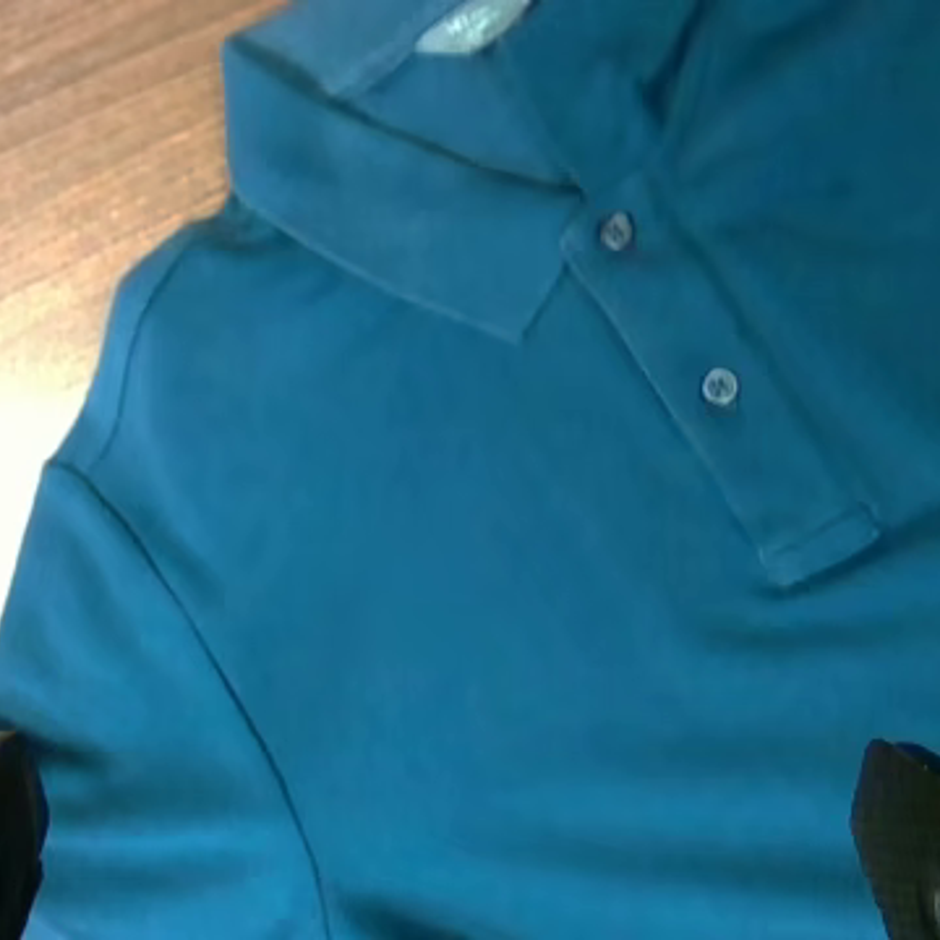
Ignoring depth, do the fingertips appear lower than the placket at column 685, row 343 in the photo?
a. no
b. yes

b. yes

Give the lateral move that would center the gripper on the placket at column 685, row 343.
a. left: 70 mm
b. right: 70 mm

b. right: 70 mm

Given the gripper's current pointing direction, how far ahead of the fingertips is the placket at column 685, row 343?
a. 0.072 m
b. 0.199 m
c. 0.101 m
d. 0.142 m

b. 0.199 m

